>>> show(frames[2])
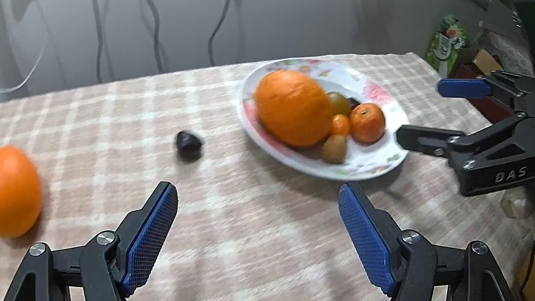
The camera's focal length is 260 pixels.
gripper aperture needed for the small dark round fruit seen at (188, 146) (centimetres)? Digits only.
2.4
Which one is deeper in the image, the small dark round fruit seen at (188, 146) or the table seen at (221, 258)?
small dark round fruit
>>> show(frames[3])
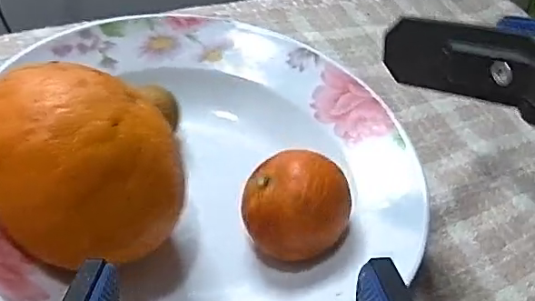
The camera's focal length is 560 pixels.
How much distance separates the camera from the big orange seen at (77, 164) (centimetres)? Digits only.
14.4
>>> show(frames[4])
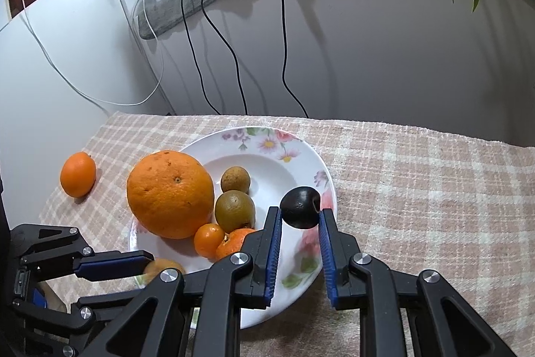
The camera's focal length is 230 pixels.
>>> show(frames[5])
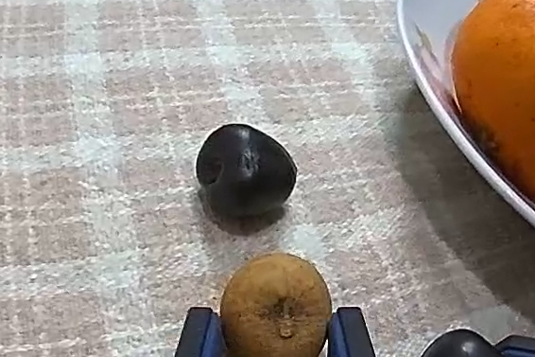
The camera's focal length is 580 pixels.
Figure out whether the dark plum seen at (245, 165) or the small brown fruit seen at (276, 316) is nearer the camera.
small brown fruit
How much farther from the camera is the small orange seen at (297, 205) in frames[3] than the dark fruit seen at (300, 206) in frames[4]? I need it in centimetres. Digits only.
7.3
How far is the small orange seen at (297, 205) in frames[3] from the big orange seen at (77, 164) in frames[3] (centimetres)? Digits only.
8.0
